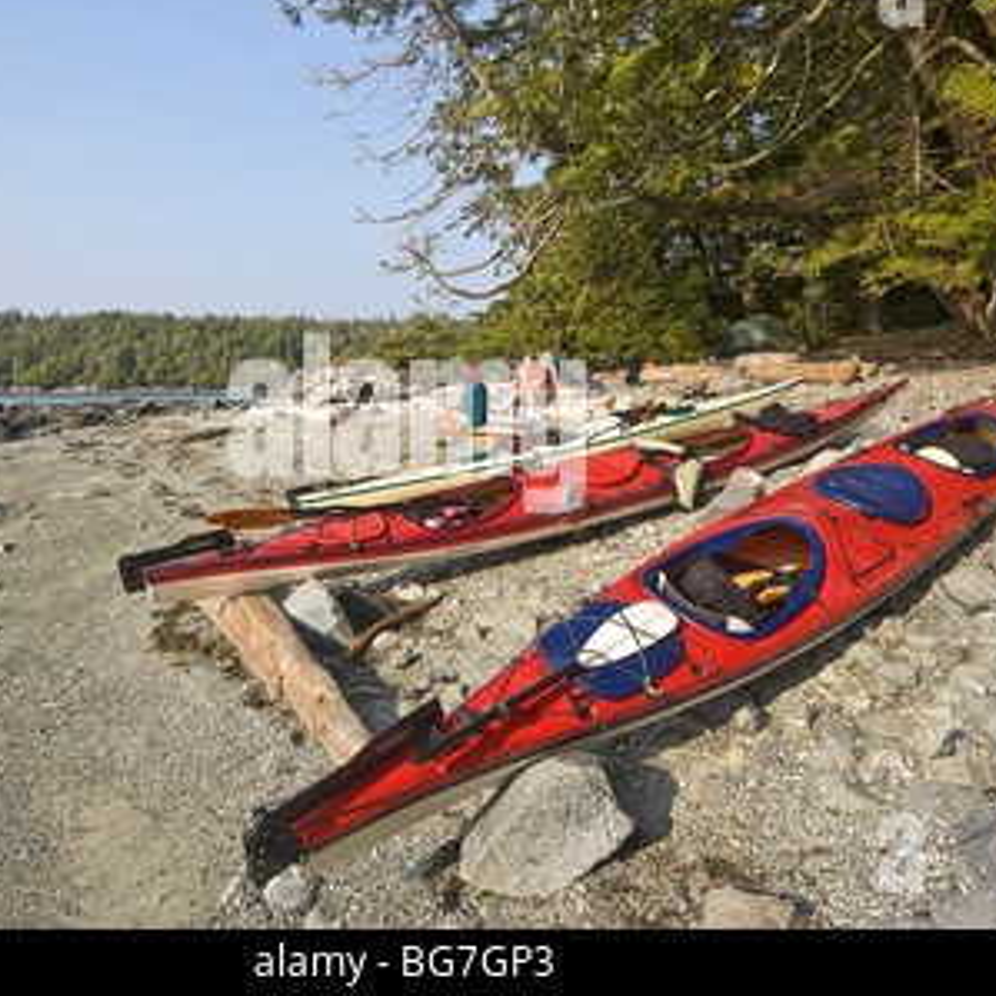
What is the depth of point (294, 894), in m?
3.43
